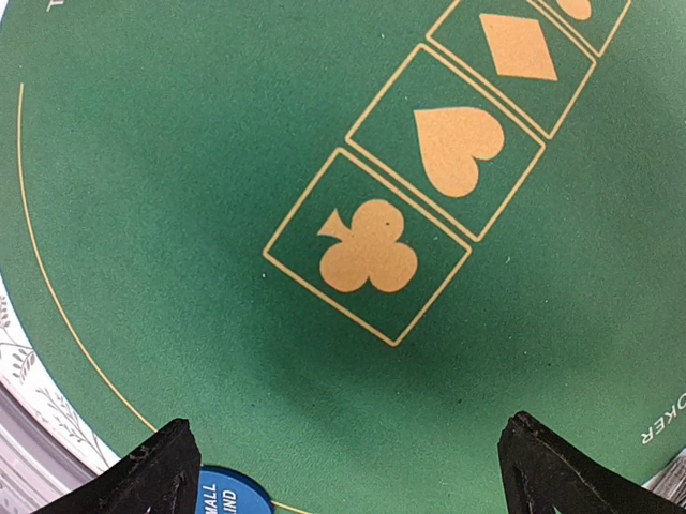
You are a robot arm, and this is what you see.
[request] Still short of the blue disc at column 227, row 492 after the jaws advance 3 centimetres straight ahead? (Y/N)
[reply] N
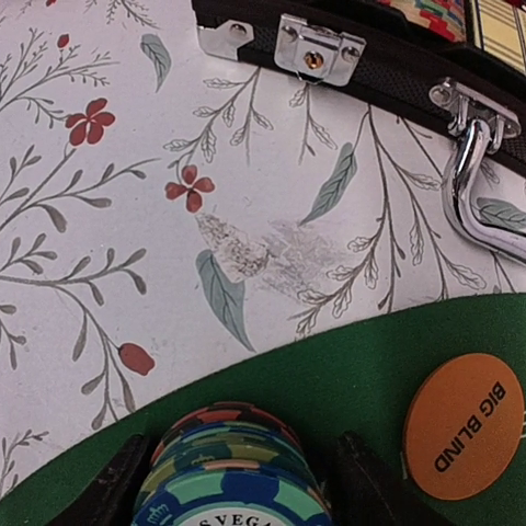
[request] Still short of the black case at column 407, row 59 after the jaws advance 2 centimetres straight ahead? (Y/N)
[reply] Y
